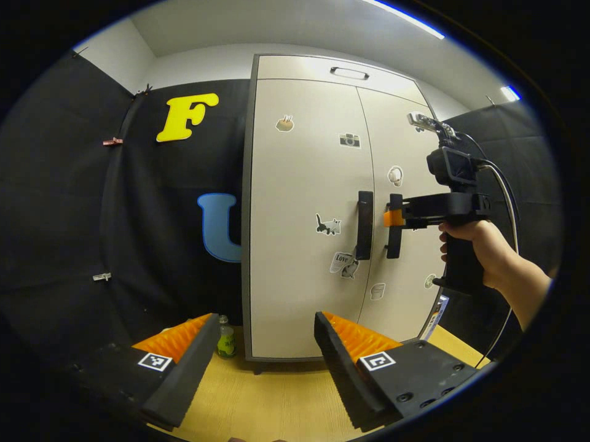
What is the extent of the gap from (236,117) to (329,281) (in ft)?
2.70

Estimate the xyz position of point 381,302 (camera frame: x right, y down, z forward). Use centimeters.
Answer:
(21.6, 21.8, 40.2)

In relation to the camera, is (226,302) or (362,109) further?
(226,302)

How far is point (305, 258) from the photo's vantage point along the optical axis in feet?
1.28

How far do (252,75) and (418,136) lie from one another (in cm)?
45.4

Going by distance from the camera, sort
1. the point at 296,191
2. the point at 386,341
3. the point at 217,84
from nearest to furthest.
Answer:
1. the point at 386,341
2. the point at 296,191
3. the point at 217,84

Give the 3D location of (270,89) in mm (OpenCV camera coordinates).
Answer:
(-42, -359, 370)

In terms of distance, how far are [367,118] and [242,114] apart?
1.973 feet

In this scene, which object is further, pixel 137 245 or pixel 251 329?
pixel 137 245

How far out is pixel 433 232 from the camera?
1.298ft

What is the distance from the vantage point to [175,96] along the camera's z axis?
0.68 meters

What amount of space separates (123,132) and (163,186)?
436 mm

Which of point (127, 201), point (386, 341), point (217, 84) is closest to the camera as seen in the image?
point (386, 341)

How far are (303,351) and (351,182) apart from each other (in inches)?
19.15

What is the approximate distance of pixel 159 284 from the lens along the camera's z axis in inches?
27.10

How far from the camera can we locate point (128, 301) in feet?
2.04

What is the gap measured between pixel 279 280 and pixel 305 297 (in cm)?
7.4

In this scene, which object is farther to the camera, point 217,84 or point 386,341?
point 217,84

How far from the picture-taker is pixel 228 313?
0.76 meters

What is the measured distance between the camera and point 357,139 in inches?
15.35

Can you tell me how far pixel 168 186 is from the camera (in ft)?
2.26

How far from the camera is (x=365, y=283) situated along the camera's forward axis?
15.91 inches

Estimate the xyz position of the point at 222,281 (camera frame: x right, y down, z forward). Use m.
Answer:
(-0.300, 0.292, 0.750)
